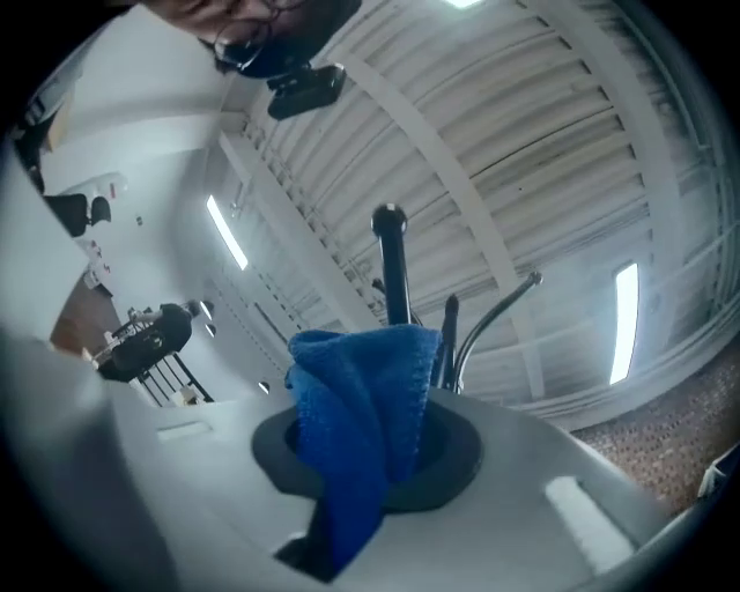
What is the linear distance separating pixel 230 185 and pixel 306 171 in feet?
6.183

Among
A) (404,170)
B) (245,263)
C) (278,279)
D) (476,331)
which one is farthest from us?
(278,279)

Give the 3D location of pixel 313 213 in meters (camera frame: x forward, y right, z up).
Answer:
(1.929, -0.718, 0.953)

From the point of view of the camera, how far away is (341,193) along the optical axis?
1.672 metres

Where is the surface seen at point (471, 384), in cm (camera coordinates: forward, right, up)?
(212.8, 138.0, -130.3)

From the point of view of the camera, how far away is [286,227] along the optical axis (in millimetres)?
1805

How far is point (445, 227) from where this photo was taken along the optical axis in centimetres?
139.7

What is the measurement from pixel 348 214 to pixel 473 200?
1.224 meters

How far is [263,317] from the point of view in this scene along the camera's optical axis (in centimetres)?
322.8

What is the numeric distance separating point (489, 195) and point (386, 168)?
89.8 cm

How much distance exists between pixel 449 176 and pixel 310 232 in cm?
165.1

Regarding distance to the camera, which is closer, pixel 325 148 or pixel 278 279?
pixel 325 148

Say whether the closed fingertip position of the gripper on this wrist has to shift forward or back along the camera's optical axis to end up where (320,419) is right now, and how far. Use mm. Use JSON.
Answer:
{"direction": "back", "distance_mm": 48}

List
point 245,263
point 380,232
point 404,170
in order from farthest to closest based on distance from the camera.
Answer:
point 245,263
point 404,170
point 380,232

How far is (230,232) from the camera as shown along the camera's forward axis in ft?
6.331

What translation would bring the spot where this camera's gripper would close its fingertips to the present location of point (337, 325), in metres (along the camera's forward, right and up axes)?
(2.638, -0.584, -0.473)

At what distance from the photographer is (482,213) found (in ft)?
3.261

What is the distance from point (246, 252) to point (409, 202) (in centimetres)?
327.1

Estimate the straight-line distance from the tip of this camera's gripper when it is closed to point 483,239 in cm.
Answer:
131.4

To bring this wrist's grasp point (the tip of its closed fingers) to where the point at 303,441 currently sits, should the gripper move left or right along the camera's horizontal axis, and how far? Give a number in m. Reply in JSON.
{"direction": "left", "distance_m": 0.023}

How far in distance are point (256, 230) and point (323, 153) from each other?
72.20 inches

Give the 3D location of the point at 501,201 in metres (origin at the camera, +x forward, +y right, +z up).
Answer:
(1.094, 0.992, 0.710)

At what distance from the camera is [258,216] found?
2.353 m

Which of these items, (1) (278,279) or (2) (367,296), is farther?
(1) (278,279)

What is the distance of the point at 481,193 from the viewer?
113.8cm

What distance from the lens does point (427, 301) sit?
1.834 metres

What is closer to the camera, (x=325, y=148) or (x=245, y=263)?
(x=325, y=148)
